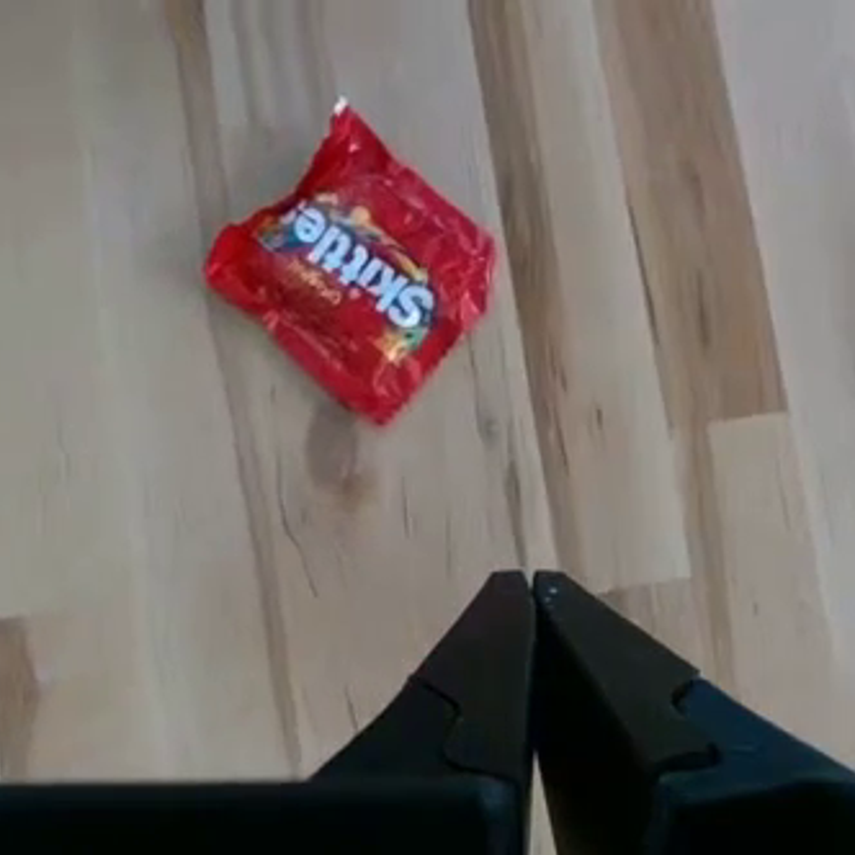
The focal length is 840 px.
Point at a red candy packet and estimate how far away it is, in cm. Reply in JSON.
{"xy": [354, 266], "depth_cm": 25.9}
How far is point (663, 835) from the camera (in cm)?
5.8
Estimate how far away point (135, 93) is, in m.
0.269
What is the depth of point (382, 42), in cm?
28.0
